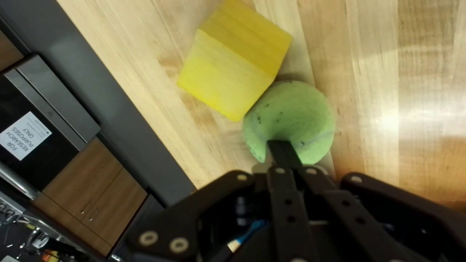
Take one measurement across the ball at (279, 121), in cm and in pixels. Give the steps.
Actual size ≈ 6.0 cm
Opposite edges: (243, 120), (335, 123)
Size in pixels = √((335 − 243)² + (123 − 120)²) = 92 px
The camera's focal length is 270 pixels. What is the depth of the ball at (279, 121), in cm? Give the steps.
Distance from the camera = focal length × actual size / size in pixels = 270 × 6.0 / 92 = 17.6 cm
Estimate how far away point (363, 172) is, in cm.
24.8
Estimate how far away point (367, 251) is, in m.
0.07
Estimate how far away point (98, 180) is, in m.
2.27
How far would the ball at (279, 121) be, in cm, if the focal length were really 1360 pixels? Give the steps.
Distance from the camera = focal length × actual size / size in pixels = 1360 × 6.0 / 92 = 88.7 cm
